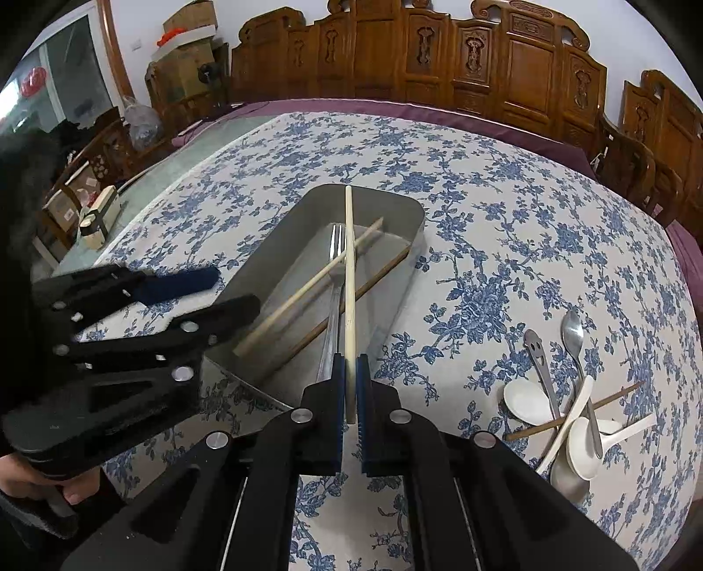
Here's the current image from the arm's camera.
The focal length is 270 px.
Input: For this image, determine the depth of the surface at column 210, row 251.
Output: about 30.9 cm
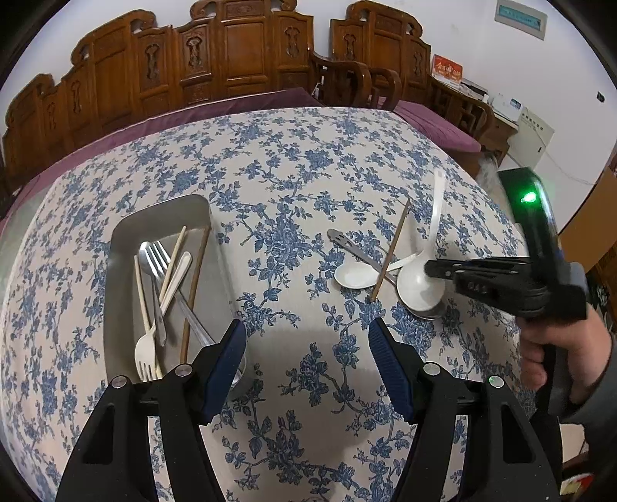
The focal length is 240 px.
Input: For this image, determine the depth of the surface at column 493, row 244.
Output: about 31.4 cm
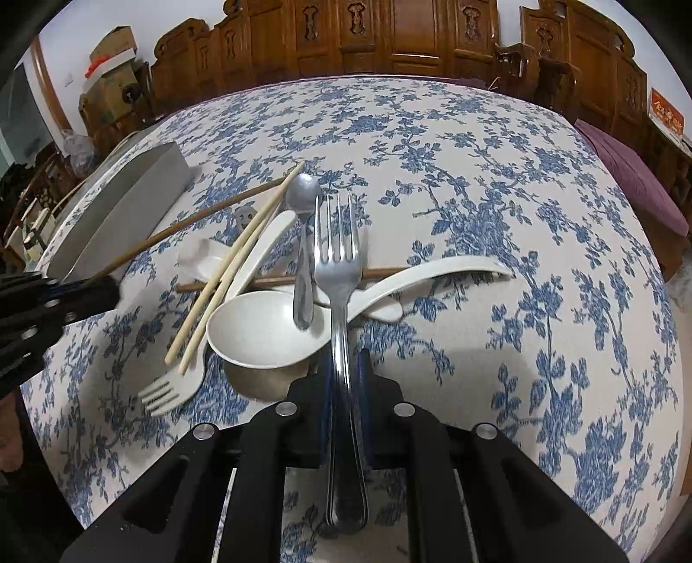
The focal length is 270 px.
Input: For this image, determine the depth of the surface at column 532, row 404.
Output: about 10.4 cm
